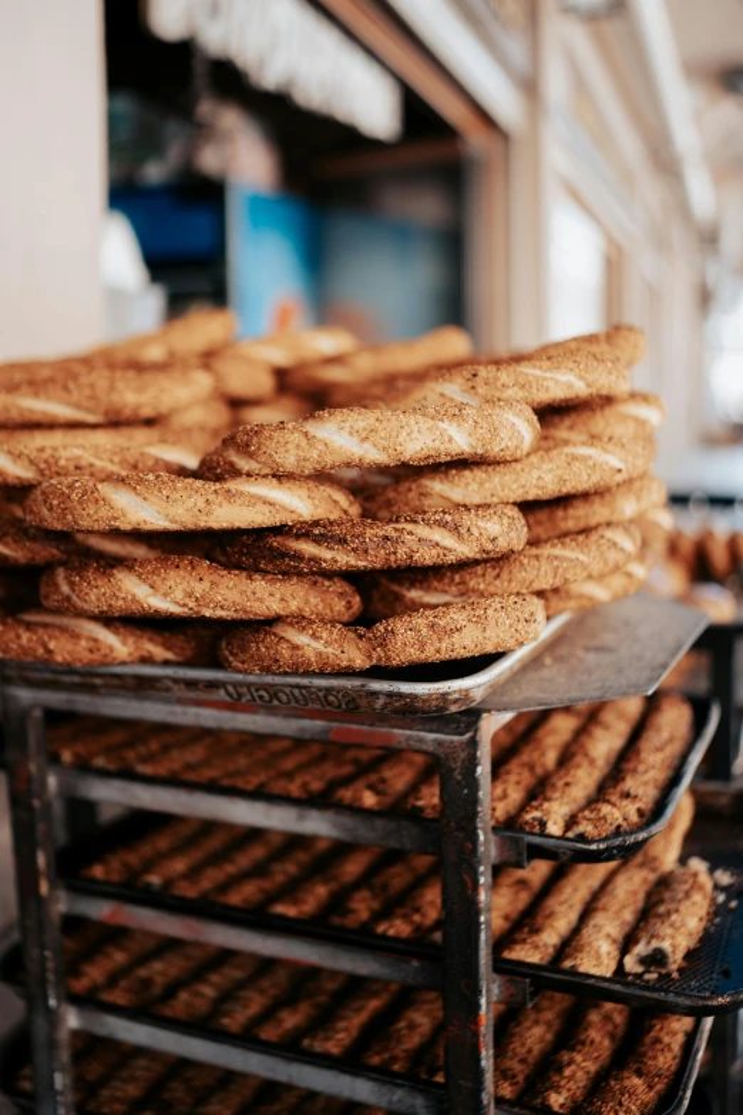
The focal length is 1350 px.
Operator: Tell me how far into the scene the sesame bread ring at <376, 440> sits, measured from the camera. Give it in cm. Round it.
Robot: 63 cm
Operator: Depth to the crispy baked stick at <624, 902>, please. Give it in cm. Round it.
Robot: 74 cm
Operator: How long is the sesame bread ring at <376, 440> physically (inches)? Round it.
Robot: 6 in
